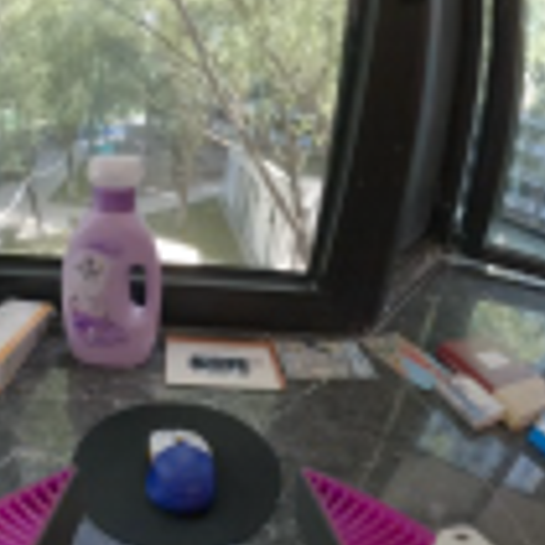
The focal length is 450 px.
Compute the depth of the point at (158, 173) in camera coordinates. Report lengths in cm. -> 64.8 cm
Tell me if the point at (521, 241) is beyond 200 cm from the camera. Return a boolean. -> false
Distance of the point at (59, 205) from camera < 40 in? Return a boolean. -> true
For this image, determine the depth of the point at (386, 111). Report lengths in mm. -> 608 mm
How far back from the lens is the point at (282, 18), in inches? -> 23.1 in
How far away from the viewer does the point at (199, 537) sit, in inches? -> 14.0 in
